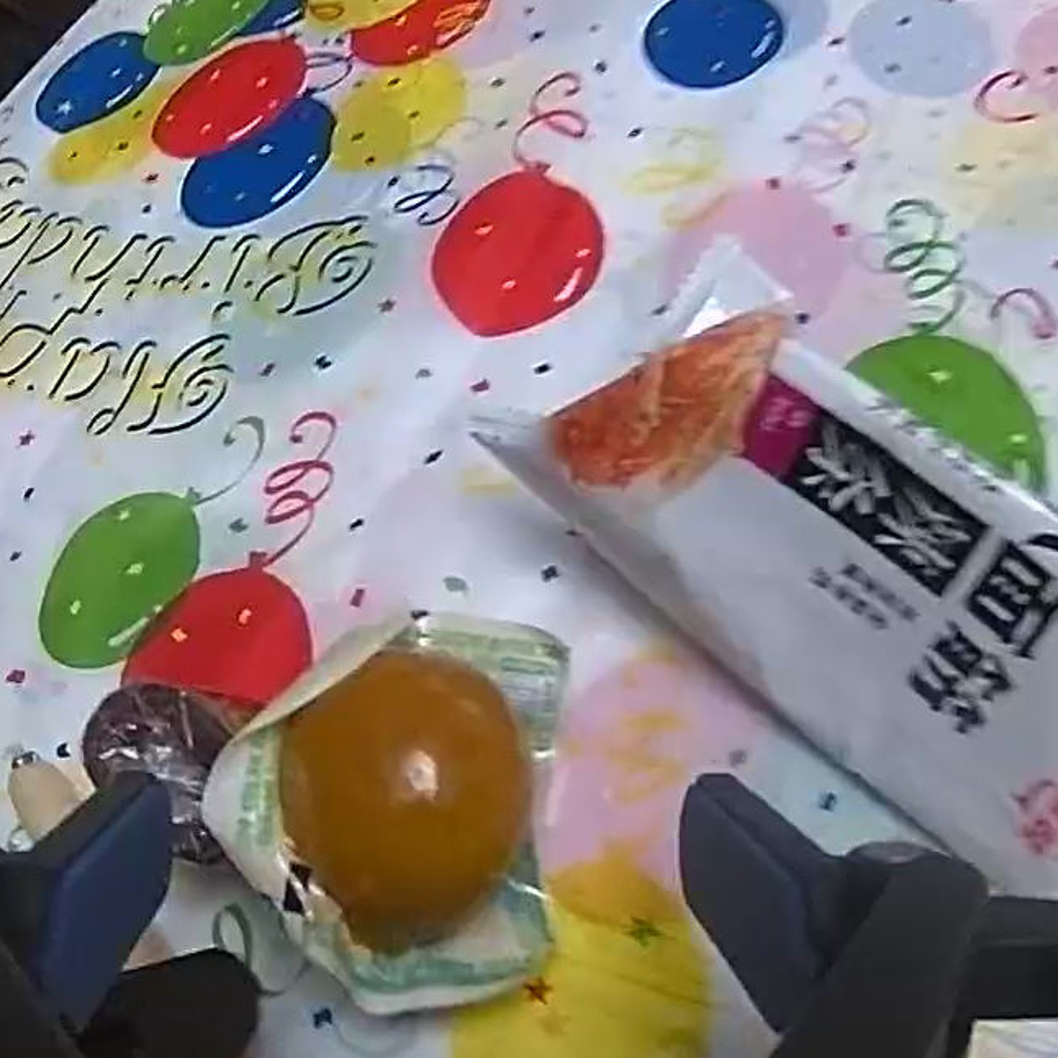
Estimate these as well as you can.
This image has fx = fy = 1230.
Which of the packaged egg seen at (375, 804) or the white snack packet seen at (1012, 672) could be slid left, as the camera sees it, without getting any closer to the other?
the packaged egg
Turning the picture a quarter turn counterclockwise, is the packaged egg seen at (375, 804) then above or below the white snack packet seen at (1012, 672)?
below
